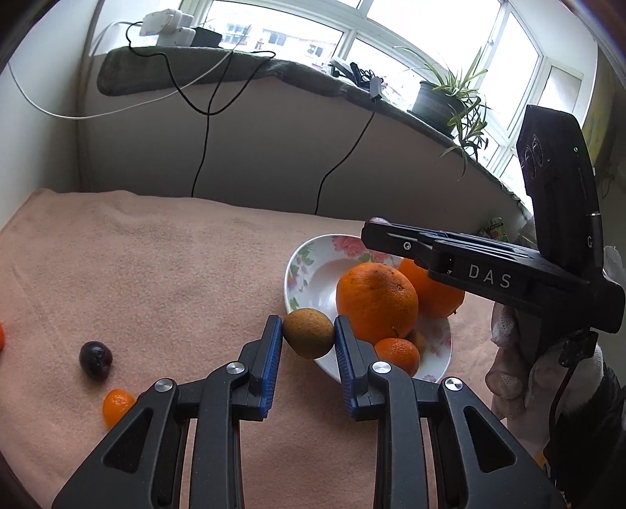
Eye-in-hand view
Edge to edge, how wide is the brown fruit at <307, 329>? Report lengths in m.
0.023
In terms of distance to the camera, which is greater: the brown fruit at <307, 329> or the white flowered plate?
white flowered plate
